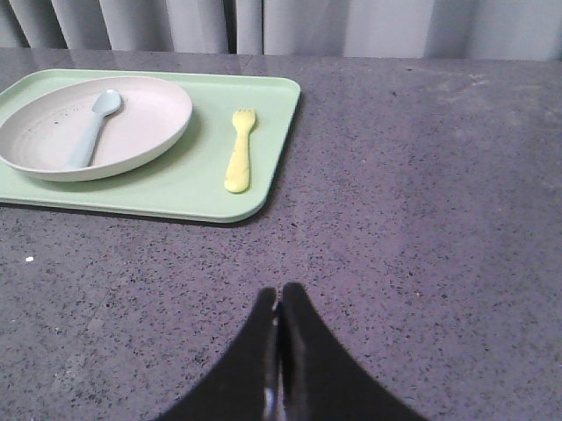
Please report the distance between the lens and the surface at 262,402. About 0.065 metres.
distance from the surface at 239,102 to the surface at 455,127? About 0.247 metres.
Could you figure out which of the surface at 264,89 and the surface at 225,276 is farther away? The surface at 264,89.
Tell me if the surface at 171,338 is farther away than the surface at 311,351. Yep.
